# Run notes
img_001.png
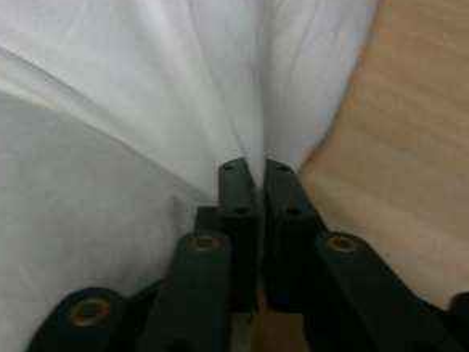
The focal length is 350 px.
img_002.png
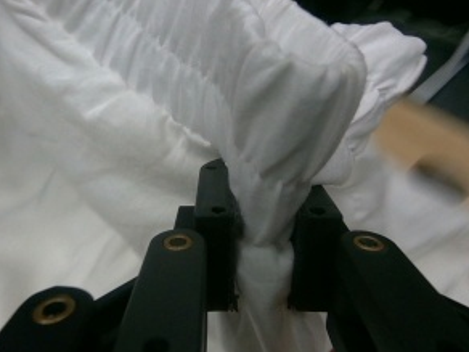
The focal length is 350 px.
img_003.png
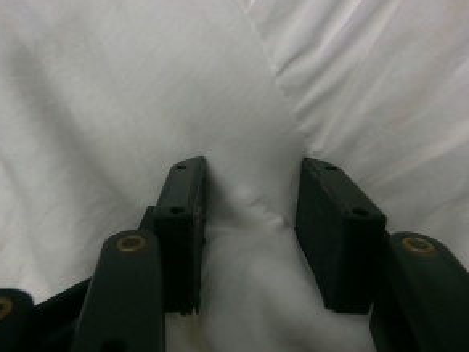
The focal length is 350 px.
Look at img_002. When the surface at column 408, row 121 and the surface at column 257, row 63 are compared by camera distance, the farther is the surface at column 408, row 121.
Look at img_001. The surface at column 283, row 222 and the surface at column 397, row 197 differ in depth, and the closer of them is the surface at column 283, row 222.
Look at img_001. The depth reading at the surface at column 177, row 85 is 5.5 inches.
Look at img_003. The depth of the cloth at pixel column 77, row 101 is 5.3 inches.
